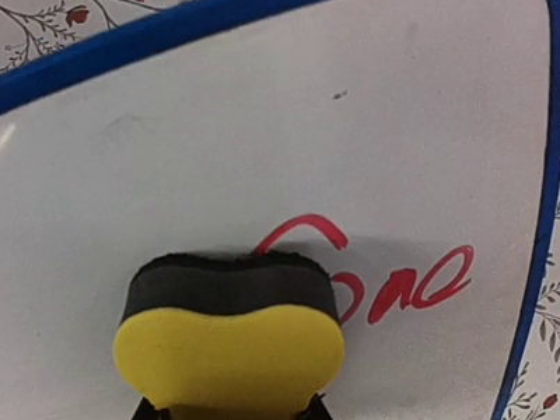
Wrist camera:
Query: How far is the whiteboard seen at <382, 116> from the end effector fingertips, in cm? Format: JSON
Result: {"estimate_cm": 6.6}
